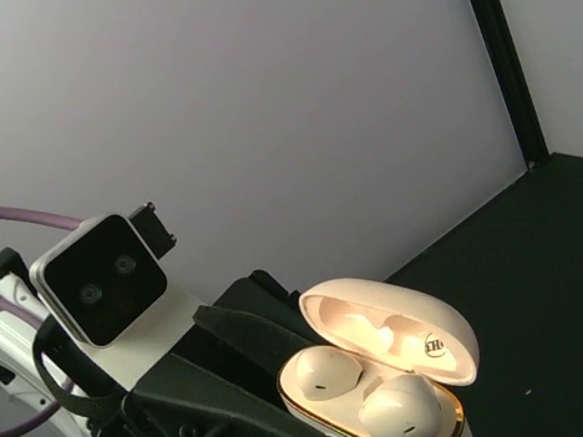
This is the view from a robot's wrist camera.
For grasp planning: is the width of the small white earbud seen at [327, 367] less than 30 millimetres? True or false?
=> true
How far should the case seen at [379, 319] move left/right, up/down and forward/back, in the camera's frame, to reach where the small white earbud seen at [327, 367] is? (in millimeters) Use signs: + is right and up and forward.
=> (-14, -14, 3)
